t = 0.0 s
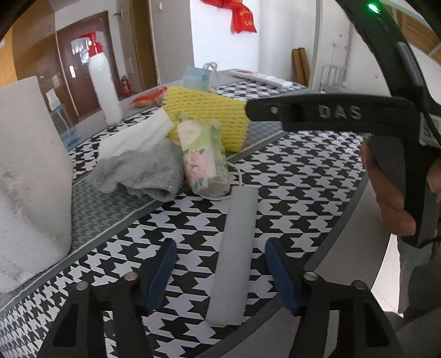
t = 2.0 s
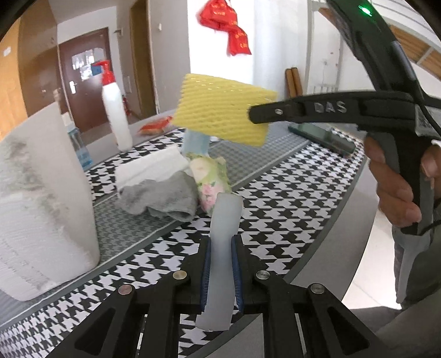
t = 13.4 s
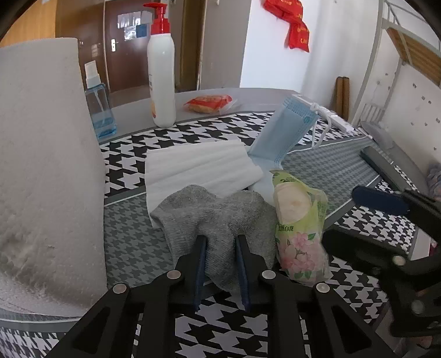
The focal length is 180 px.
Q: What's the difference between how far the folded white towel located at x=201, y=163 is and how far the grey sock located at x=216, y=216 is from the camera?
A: approx. 0.069 metres
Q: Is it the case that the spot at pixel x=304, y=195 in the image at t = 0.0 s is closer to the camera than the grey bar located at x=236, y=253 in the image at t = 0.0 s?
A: no
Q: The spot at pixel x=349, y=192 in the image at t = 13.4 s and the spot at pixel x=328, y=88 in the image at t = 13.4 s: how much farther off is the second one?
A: approx. 1.434 metres
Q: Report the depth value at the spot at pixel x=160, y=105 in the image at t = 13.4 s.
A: approx. 0.236 metres
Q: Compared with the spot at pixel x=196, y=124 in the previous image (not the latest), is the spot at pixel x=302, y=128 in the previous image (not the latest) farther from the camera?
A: yes
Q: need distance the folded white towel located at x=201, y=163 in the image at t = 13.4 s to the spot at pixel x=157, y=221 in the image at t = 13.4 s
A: approx. 0.082 metres
